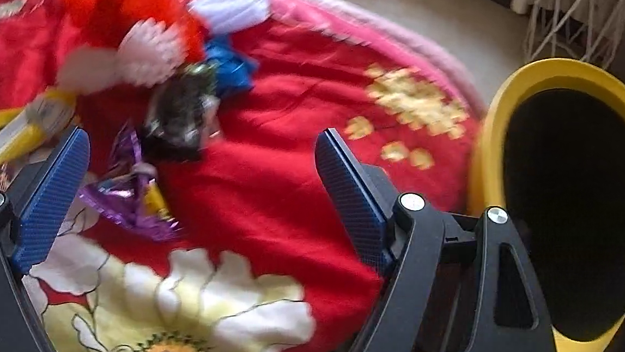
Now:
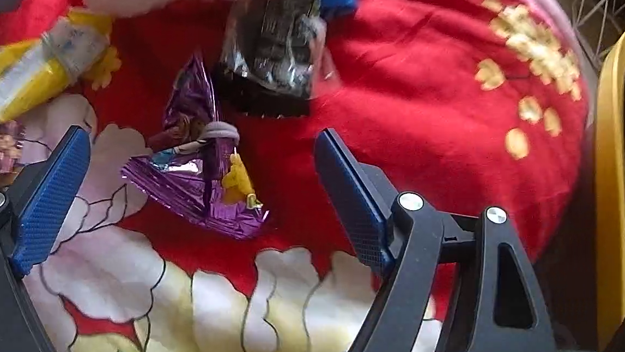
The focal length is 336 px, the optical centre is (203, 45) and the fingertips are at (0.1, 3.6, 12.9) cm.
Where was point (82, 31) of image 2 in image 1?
[54, 103]
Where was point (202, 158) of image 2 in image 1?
[133, 187]
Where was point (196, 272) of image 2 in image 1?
[130, 263]
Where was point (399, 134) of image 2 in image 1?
[267, 171]
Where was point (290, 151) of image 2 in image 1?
[190, 183]
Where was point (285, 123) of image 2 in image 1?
[188, 165]
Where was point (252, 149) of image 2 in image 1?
[166, 182]
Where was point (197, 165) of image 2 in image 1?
[129, 191]
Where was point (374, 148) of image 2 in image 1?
[247, 180]
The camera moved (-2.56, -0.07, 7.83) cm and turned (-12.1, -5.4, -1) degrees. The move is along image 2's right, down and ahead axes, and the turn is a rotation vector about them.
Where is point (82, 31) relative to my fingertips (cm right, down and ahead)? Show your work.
Match in image 1: (54, 103)
Lens distortion: too large to triangulate
Estimated depth ≈ 19.2 cm
Right of the camera ≈ -7.2 cm
Down from the camera ≈ -0.8 cm
Offset = (right, down, depth) - fingertips = (-7.2, -0.8, 19.2) - (0.1, 3.6, 12.9) = (-7.3, -4.4, 6.3) cm
If I closed now, would that point be between the fingertips? no
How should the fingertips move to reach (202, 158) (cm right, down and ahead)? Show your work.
Match in image 1: (133, 187)
Lens distortion: too large to triangulate
Estimated depth ≈ 12.2 cm
Right of the camera ≈ 0.0 cm
Down from the camera ≈ 4.3 cm
Offset = (right, down, depth) - fingertips = (0.0, 4.3, 12.2) - (0.1, 3.6, 12.9) = (-0.1, 0.7, -0.7) cm
If I closed now, would that point be between the fingertips? yes
